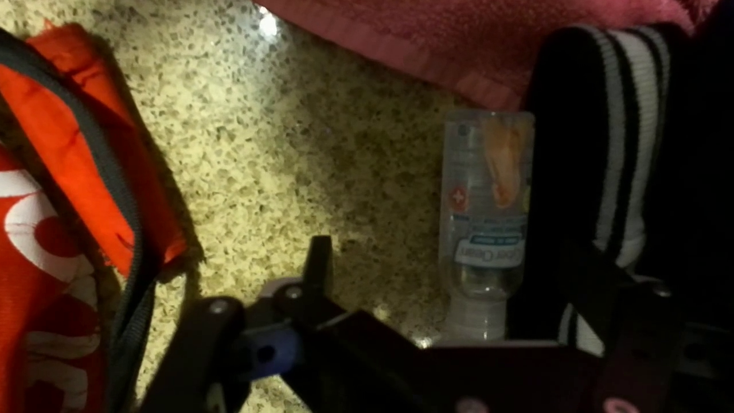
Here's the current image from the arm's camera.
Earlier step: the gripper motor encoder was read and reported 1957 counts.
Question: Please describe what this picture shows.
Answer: The picture shows a speckled surface holding a small clear bottle and several fabric items, with dark mechanical parts of a gripper along the lower edge.

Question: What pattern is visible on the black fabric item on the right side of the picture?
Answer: The black fabric item has light-coloured stripes on it.

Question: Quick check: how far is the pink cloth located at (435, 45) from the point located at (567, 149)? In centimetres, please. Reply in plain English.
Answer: The 3D distance between the pink cloth located at (435, 45) and the point located at (567, 149) comes to 6.5 centimetres.

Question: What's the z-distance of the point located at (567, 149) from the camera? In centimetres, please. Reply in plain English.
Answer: Along the camera's viewing axis, the point located at (567, 149) is 15.6 centimetres out.

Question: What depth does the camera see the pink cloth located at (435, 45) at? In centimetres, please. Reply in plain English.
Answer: The z-distance from the camera to the pink cloth located at (435, 45) is 16.9 centimetres.

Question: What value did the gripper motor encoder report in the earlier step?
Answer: The gripper motor encoder reported 1957 counts.

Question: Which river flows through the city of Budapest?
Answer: The Danube

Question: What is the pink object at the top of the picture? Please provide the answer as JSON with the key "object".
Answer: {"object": "towel"}

